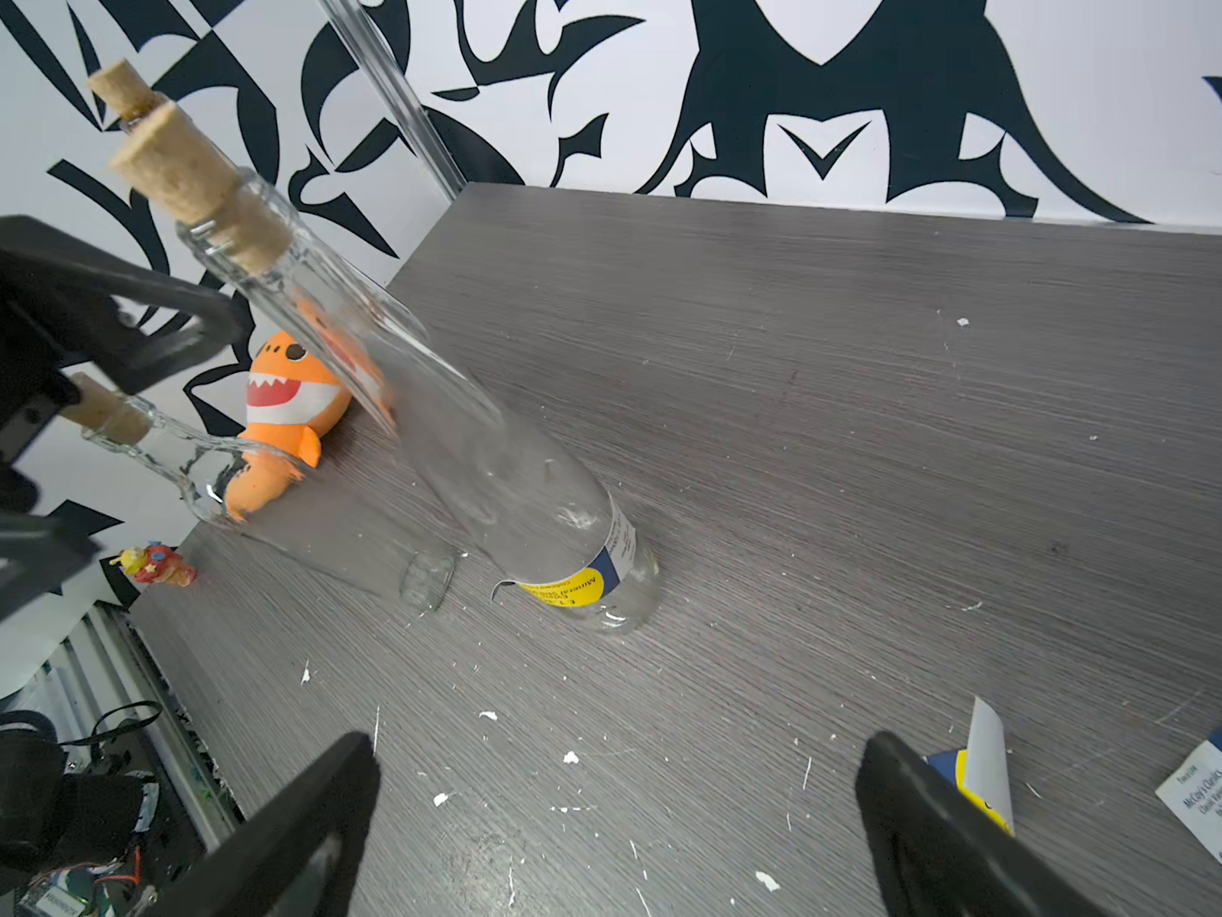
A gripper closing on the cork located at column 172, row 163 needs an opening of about 1.9 centimetres.
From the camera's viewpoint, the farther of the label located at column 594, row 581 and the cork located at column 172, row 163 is the label.
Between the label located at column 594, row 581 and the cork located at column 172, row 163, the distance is 22.9 centimetres.
